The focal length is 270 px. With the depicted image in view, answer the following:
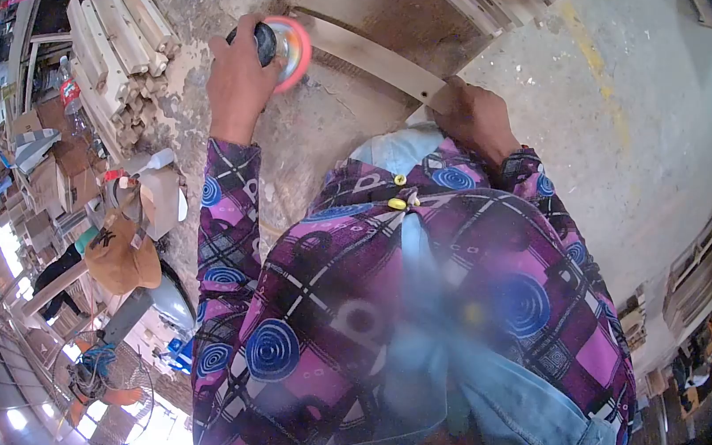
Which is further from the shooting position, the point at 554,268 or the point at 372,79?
the point at 372,79

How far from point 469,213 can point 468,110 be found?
0.191 metres

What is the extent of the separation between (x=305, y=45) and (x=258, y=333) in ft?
1.132

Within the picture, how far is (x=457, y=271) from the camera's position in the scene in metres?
0.148

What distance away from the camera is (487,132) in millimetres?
283

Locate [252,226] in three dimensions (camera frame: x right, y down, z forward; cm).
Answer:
(-11.9, 0.5, 29.7)

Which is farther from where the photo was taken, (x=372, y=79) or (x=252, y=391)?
(x=372, y=79)

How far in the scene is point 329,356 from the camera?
138 millimetres

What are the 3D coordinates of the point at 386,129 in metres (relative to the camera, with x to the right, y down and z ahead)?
(0.045, -0.135, 0.375)

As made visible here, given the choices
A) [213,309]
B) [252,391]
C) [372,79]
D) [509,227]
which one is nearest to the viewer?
[252,391]

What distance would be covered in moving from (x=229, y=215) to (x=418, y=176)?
203 mm

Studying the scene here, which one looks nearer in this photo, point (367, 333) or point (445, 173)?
point (367, 333)

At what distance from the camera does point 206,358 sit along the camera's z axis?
20.4 cm

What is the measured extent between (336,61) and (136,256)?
0.631 m

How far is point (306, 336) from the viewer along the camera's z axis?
0.149 metres

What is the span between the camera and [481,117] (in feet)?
0.932

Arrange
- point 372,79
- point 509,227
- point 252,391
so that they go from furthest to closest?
point 372,79
point 509,227
point 252,391

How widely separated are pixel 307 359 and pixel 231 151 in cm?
20.3

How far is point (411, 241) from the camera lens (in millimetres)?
166

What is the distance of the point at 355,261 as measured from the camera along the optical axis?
0.164m

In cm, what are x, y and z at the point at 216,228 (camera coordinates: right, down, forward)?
(-14.9, 0.7, 26.3)

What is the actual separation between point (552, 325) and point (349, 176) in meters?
0.262

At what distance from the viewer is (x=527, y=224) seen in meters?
0.157
